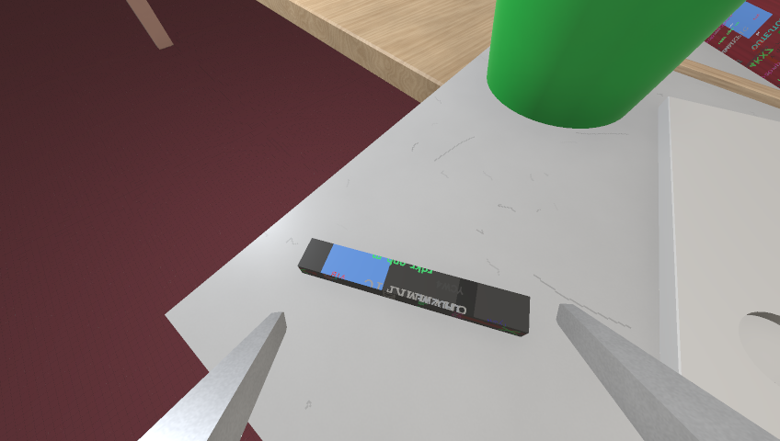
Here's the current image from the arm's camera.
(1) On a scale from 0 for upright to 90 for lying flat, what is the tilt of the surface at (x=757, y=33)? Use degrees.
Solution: 0
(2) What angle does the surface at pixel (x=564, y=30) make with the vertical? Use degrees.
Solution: 7
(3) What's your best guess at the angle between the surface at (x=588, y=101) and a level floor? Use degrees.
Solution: 82
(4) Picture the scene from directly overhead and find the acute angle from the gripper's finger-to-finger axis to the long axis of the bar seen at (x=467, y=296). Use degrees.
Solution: 18
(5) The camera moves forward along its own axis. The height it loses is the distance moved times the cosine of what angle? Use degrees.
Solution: 33
